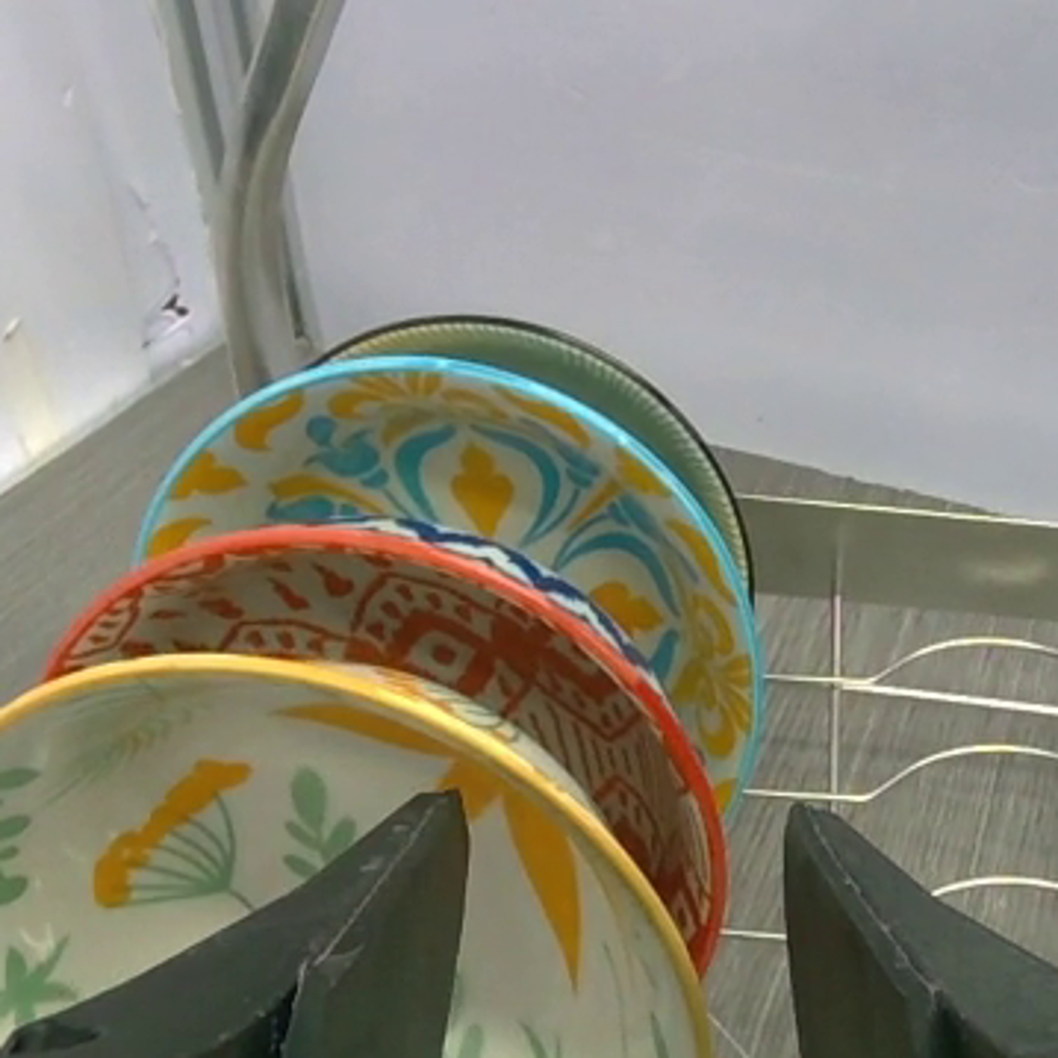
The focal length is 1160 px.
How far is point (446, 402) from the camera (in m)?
0.200
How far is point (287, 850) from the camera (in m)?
0.202
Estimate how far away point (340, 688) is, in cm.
13.8
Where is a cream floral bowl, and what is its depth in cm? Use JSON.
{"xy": [455, 446], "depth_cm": 23.3}
